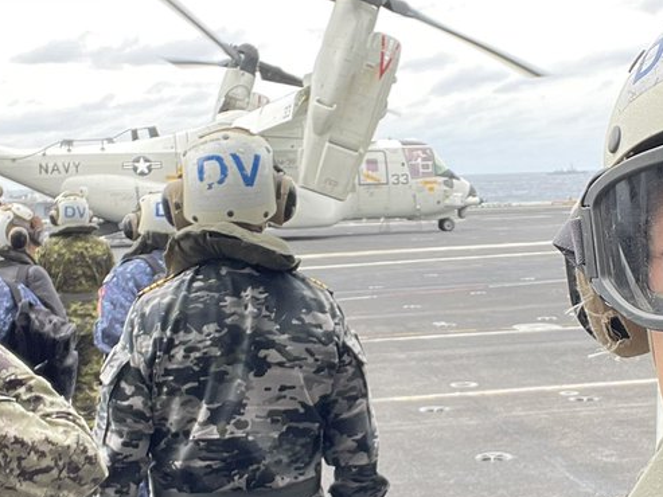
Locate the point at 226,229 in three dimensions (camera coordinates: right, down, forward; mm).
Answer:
(-295, -54, 2931)

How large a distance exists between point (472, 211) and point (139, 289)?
41.4 meters

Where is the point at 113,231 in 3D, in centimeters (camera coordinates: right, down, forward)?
(-593, -45, 2842)

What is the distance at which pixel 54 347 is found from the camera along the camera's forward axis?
17.0ft

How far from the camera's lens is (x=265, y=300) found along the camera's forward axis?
291 cm

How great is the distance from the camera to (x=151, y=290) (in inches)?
118

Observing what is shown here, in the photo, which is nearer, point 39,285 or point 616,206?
point 616,206

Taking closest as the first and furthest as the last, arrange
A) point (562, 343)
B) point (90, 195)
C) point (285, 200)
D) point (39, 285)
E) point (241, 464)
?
point (241, 464) < point (285, 200) < point (39, 285) < point (562, 343) < point (90, 195)

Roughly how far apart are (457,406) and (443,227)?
21.7 metres

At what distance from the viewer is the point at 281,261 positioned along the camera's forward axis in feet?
9.64

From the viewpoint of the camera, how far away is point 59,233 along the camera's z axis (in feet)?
21.7

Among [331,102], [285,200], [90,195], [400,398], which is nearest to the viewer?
[285,200]

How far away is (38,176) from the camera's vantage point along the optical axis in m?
25.2

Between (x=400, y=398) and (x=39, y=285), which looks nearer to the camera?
(x=39, y=285)

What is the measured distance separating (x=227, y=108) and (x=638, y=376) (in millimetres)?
18538

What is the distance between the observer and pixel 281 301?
293 centimetres

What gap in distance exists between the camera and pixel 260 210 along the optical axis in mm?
3112

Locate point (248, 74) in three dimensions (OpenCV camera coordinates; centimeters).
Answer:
(-210, -441, 2635)

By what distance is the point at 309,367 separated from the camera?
2.91m

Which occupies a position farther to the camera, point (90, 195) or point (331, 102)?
point (90, 195)

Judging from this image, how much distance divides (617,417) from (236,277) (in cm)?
573

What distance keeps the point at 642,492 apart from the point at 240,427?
159 centimetres

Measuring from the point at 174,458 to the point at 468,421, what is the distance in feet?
18.0
